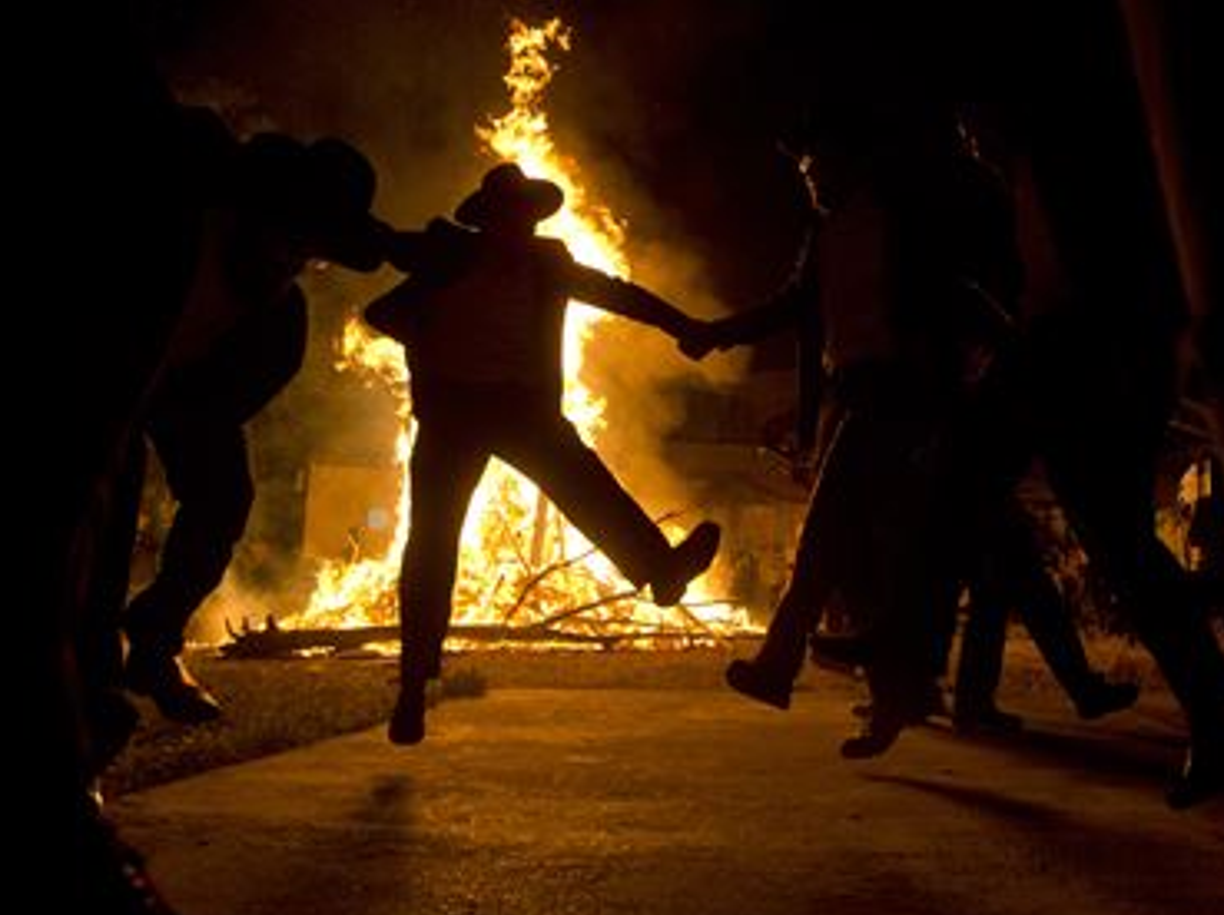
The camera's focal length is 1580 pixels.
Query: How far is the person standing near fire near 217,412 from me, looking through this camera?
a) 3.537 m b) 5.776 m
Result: a)
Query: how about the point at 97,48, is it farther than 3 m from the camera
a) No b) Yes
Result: a)
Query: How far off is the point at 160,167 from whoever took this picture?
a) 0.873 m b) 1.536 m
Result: b)
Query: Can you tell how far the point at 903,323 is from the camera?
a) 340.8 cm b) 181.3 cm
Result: a)
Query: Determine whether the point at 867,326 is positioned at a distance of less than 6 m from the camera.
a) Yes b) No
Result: a)
